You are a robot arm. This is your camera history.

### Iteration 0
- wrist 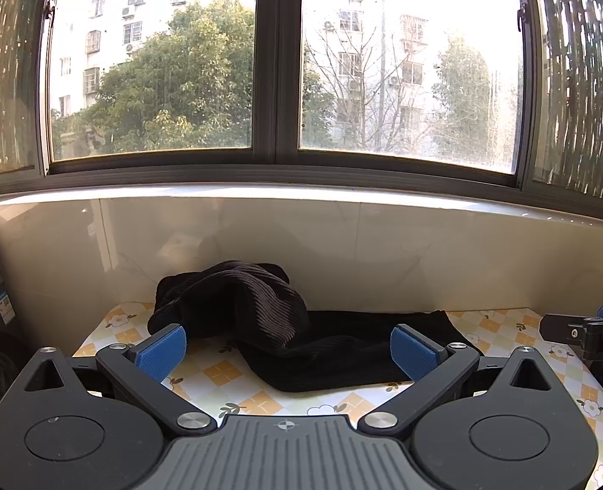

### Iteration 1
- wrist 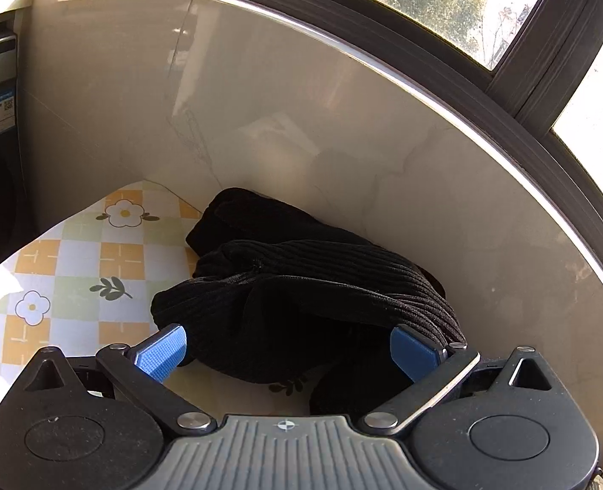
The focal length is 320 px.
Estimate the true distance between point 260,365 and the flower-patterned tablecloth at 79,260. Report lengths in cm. 23.0 cm
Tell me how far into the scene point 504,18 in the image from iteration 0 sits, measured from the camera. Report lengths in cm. 41.0 cm
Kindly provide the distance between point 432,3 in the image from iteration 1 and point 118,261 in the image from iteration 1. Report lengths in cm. 53.5 cm
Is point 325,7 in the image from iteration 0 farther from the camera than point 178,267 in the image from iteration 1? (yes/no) Yes
